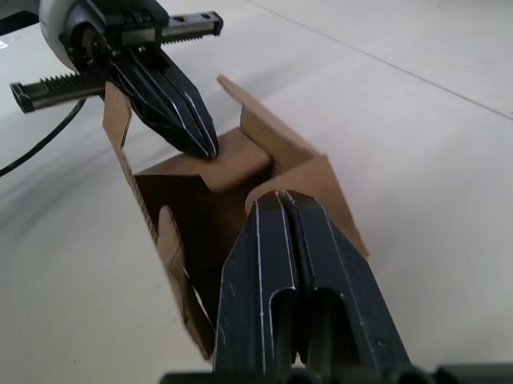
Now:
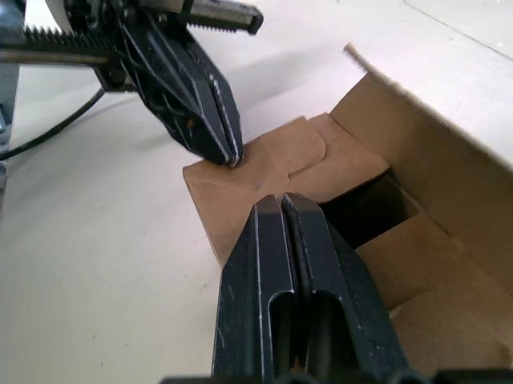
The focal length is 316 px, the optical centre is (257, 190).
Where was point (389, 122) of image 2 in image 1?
[270, 134]
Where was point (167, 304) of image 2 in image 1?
[128, 310]
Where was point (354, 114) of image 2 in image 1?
[251, 131]
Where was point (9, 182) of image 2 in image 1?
out of view
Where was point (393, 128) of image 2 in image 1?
[273, 138]
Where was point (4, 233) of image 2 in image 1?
out of view
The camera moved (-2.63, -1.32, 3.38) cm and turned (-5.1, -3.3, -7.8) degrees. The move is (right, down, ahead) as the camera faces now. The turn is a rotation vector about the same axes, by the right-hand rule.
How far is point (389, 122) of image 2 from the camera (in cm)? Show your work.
In image 1: (270, 134)
Lens distortion: small
Corrected for the turn = (270, 134) rotated by (5.1, 3.3, 7.8) degrees = (298, 108)
Parallax in x = 298 - 389 = -91 px
Pixels from centre = 298 - 257 = 41 px
Depth = (focal length * move right - pixels from centre * move ahead) / parallax = (316 * (-2.63) - 41 * 3.38) / (-91) = (-831.08 - 138.58) / (-91) = -969.66 / (-91) = 10.7 cm
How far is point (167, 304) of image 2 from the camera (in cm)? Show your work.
In image 1: (128, 310)
Lens distortion: small
Corrected for the turn = (128, 310) rotated by (5.1, 3.3, 7.8) degrees = (139, 260)
Parallax in y = 260 - 304 = -44 px
Pixels from centre = 260 - 190 = 70 px
Depth = (focal length * move down - pixels from centre * move ahead) / parallax = (316 * (-1.32) - 70 * 3.38) / (-44) = (-417.12 - 236.6) / (-44) = -653.72 / (-44) = 14.9 cm
